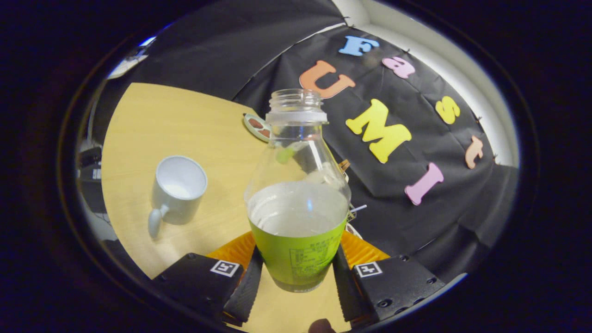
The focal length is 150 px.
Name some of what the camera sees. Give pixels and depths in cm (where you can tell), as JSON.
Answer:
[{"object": "clear bottle", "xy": [298, 208]}, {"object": "wooden table", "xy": [152, 125]}, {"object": "white cup", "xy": [177, 189]}, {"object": "orange ridged coaster", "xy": [365, 249], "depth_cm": 9.0}]

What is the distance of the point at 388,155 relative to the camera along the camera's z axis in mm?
705

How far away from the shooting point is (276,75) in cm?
80.3

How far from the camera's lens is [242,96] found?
0.915 m

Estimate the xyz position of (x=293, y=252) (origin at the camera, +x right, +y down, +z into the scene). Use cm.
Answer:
(-0.4, 5.6, 7.6)

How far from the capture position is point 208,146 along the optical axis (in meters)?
0.383

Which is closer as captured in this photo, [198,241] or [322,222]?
[322,222]

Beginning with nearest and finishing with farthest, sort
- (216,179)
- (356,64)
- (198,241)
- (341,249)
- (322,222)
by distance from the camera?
1. (322,222)
2. (341,249)
3. (198,241)
4. (216,179)
5. (356,64)

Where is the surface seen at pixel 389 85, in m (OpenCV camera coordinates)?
(0.536, -0.585, 0.628)

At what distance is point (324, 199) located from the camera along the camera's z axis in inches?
3.06

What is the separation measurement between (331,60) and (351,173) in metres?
0.859

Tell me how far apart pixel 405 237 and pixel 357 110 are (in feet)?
3.084

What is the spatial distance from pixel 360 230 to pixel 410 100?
3.165ft

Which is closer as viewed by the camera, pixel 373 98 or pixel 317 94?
pixel 317 94

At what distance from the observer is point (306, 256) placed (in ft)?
0.255

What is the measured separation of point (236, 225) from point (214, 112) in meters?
0.576

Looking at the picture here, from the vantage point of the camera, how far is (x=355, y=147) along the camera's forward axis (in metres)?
0.756

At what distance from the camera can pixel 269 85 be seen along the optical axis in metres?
0.839
